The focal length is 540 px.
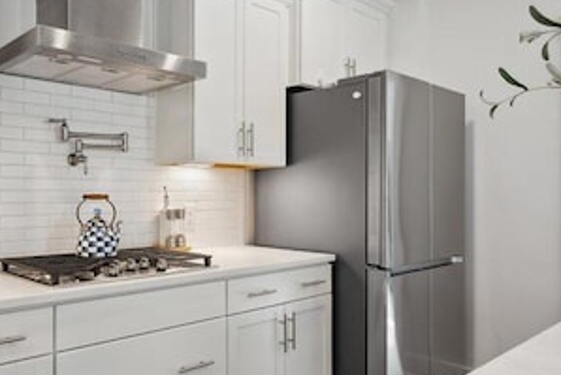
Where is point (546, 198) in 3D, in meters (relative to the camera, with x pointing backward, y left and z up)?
(-3.39, -1.49, -0.08)

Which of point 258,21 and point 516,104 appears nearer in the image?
point 258,21

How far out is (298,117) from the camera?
313 centimetres

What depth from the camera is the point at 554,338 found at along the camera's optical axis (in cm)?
131

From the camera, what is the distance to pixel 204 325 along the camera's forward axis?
215cm

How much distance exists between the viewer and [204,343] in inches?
84.3

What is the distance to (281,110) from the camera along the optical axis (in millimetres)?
3090

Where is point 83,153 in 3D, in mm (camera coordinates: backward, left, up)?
(-2462, 934, 159)

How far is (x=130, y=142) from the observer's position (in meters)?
2.74

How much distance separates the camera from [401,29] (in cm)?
392

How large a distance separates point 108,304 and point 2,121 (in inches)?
39.0

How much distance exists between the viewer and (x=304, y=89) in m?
3.25

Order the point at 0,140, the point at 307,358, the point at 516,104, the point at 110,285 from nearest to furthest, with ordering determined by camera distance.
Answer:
the point at 110,285 → the point at 0,140 → the point at 307,358 → the point at 516,104

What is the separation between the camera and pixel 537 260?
3397 mm

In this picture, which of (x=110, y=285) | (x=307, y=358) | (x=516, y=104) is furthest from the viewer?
(x=516, y=104)

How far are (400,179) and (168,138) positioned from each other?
1185 mm

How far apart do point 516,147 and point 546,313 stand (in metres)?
0.98

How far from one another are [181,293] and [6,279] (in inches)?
25.6

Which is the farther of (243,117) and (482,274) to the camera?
(482,274)

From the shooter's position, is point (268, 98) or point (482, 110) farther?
point (482, 110)

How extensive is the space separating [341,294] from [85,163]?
1446mm

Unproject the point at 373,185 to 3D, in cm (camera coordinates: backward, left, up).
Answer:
(-274, -43, 0)

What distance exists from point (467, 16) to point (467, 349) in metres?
2.11
